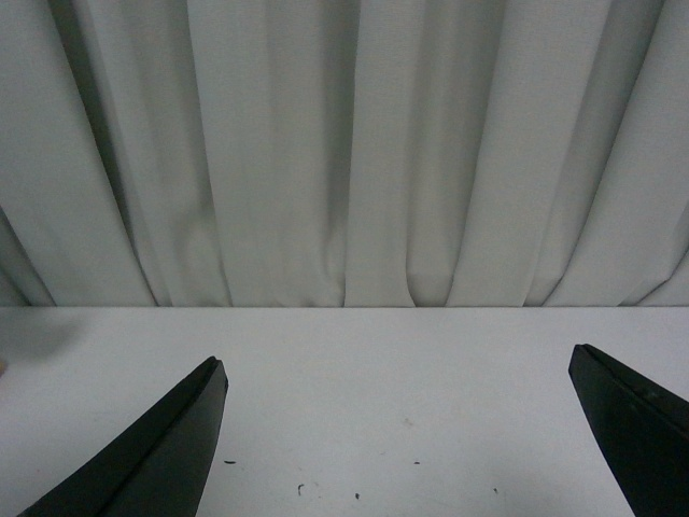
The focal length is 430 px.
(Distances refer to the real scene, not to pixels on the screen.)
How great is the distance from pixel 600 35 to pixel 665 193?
186 mm

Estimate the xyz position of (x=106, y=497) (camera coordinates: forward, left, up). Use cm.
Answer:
(6.1, 3.4, -3.3)

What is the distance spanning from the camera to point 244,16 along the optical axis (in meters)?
0.340

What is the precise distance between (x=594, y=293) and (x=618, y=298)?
3.2 centimetres

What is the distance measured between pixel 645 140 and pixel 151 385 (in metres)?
0.538

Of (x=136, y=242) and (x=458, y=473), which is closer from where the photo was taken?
(x=458, y=473)

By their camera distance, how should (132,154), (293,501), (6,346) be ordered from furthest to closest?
1. (6,346)
2. (132,154)
3. (293,501)

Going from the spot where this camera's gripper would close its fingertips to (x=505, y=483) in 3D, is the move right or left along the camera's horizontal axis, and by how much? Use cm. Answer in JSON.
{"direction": "right", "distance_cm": 12.2}

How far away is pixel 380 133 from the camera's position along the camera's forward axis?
15.38 inches

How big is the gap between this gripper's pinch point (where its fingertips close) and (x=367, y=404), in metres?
0.334

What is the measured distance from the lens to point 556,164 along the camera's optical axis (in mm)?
405

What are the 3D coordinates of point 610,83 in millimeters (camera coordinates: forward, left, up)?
(390, -244, 166)

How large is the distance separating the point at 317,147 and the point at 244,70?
0.092 meters

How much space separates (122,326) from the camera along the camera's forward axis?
0.512 meters

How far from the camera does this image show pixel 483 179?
0.419 meters

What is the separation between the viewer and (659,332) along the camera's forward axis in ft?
1.636

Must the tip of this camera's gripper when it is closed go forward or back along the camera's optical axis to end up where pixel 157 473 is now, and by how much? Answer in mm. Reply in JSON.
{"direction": "back", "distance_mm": 30}

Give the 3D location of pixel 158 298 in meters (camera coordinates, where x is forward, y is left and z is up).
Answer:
(0.541, 0.236, -0.045)

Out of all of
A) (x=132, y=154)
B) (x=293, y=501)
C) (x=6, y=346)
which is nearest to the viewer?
(x=293, y=501)

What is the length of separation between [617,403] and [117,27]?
42.6 cm

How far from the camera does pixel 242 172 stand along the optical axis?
41.9 cm

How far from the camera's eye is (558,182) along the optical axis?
0.422m

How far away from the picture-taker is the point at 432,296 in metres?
0.532

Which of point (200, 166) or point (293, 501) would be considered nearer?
point (293, 501)

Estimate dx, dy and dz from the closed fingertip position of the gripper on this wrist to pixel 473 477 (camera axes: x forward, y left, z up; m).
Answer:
(0.249, -0.097, -0.153)

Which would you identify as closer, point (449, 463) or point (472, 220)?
point (449, 463)

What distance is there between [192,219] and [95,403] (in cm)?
20.9
